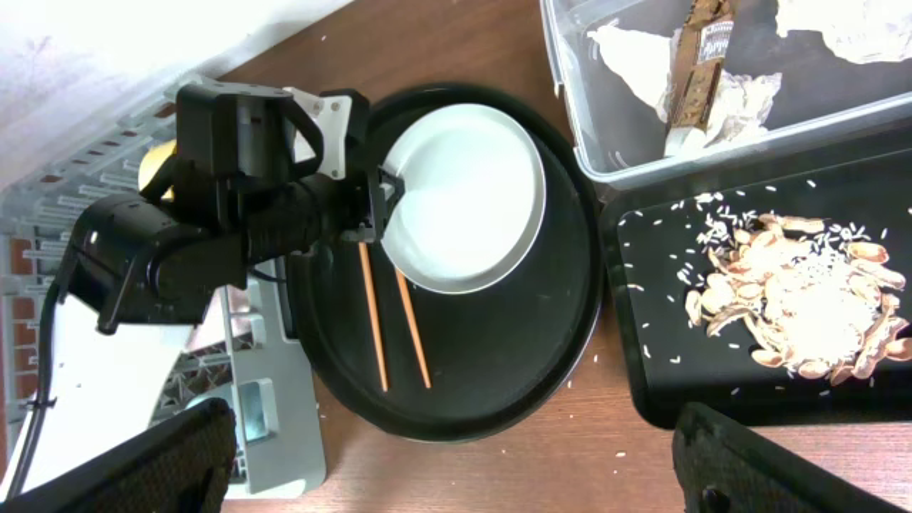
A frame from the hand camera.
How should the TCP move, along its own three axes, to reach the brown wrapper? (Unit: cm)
right: 18.6 cm, up: 5.8 cm, forward: 30.6 cm
